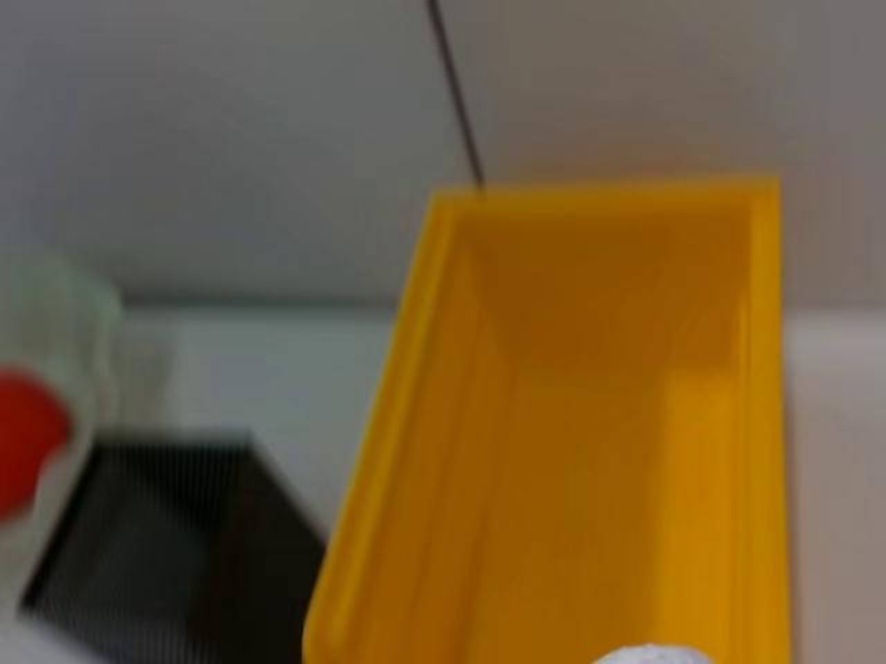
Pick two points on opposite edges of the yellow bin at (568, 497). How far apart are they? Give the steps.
Real span ≈ 14.5 cm
Edges: (371, 421), (781, 421)
Span in pixels = 781 - 371 = 410 px
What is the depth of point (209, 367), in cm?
48.8
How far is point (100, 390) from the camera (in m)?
0.48
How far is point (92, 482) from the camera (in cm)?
33.9
